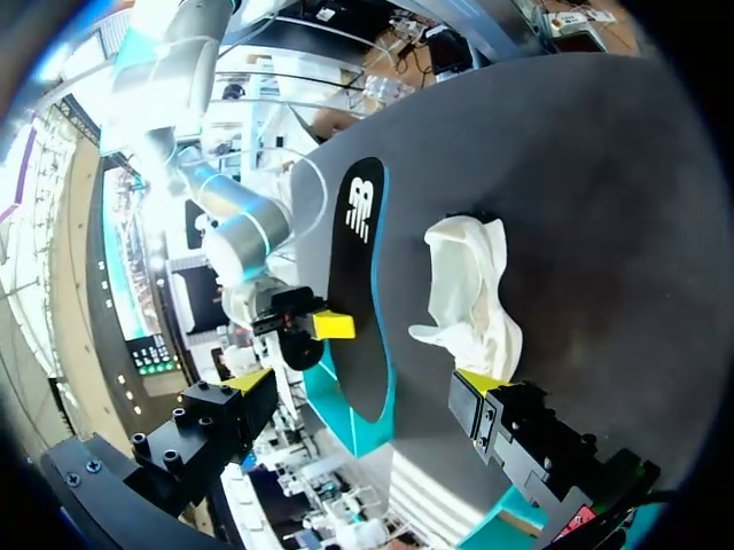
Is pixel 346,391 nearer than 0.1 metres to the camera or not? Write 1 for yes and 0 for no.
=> 0
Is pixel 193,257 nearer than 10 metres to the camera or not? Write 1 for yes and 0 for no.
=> 1
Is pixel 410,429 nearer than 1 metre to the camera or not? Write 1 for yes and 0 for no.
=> 1
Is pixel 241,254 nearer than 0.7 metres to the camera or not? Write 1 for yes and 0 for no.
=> 1
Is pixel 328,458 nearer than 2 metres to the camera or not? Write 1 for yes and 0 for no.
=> 0
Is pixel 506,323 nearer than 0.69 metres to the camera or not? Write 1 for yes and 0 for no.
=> 1
